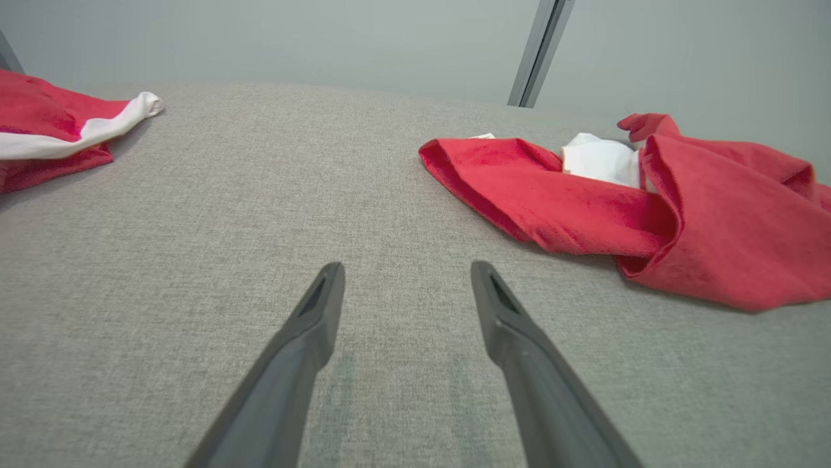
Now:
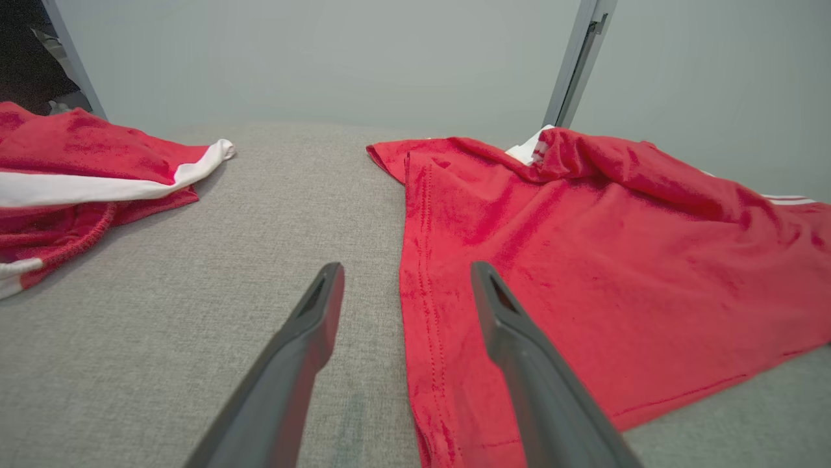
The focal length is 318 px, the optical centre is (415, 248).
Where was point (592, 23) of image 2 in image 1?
out of view
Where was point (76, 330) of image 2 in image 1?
out of view
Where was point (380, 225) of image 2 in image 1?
[327, 190]
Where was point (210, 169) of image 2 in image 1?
[128, 125]
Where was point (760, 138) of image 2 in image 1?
[720, 114]
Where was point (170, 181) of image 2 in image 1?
[75, 137]
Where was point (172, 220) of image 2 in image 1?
[78, 184]
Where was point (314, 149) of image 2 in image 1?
[257, 106]
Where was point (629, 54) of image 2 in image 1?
[599, 23]
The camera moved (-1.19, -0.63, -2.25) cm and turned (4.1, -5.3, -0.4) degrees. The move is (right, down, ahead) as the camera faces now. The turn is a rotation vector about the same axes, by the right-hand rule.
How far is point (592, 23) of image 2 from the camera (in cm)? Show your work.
Same point in image 1: out of view, so can't triangulate
Depth: about 58.2 cm
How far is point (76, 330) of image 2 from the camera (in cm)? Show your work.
Same point in image 1: out of view, so can't triangulate
Depth: about 16.3 cm
